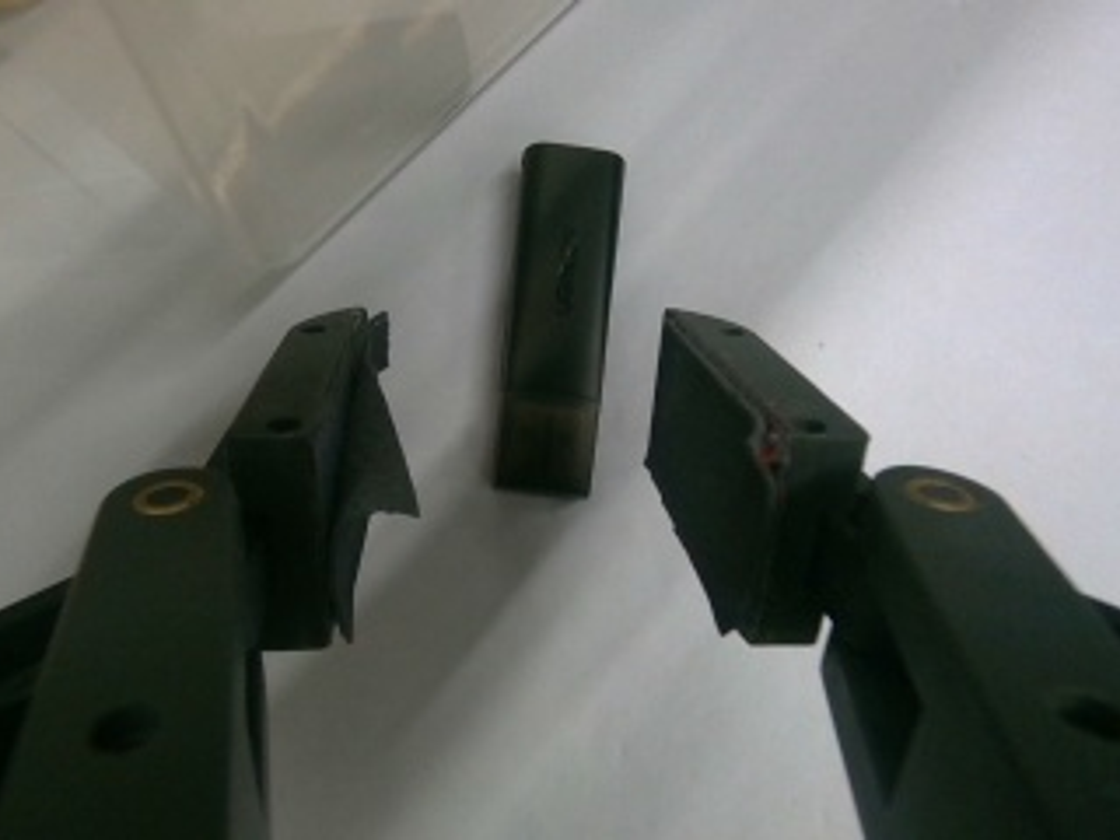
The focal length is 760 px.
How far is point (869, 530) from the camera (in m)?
0.074
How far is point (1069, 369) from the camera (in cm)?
14.1
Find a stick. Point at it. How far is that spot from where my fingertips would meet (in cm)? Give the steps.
Where the fingertips would meet: pixel (510, 387), depth ≈ 10.8 cm
Stick: pixel (561, 316), depth ≈ 12.7 cm
Ahead = object depth - fingertip depth = 12.7 - 10.8 = 1.9 cm
Right of the fingertips ≈ 1.0 cm
Down from the fingertips ≈ -1.3 cm
Total distance = √(ahead² + right² + down²) = √(1.9² + 1.0² + (-1.3)²) = 2.5 cm
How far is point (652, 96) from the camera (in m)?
0.147
